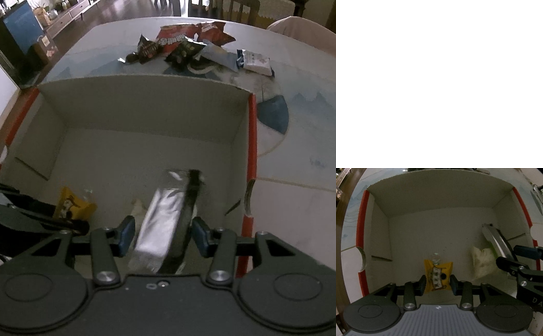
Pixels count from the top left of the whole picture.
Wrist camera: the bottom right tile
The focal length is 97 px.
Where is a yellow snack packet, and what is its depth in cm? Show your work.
Pixel: (438, 275)
Edge pixels: (425, 276), (449, 276)
Apparent size = 449 − 425 = 24 px
Physical size ≈ 3.4 cm
Distance from the camera = focal length × physical size ÷ apparent size = 97 × 3.4 ÷ 24 = 13.7 cm
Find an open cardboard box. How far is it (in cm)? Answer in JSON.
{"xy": [439, 200], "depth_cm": 17.2}
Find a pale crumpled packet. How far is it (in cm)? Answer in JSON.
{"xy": [482, 261], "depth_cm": 16.2}
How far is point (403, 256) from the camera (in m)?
0.186
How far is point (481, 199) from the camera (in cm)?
17.6
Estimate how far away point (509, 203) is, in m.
0.151
